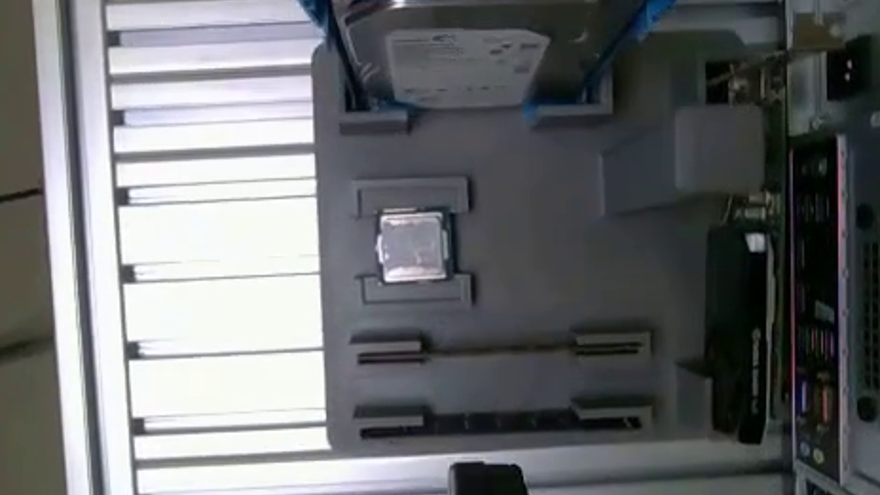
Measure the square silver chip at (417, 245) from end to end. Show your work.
Real size: about 3.5 cm
Opposite edges: (376, 248), (448, 243)
Apparent size = sqrt((448 - 376)^2 + (248 - 243)^2) = 72 px
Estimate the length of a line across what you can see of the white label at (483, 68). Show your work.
Real size: about 5.9 cm
Opposite edges: (389, 68), (537, 68)
Apparent size = 537 - 389 = 148 px
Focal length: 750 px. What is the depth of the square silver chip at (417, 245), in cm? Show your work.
Distance = focal length * real size / apparent size = 750 * 3.5 / 72 = 36.5 cm
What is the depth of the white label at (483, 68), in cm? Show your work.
Distance = focal length * real size / apparent size = 750 * 5.9 / 148 = 29.9 cm
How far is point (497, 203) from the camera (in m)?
0.37
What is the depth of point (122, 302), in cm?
38.1
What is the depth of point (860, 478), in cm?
32.3
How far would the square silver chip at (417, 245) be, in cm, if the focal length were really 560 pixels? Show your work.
Distance = focal length * real size / apparent size = 560 * 3.5 / 72 = 27.2 cm
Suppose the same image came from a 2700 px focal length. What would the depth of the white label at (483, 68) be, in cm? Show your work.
Distance = focal length * real size / apparent size = 2700 * 5.9 / 148 = 107.6 cm
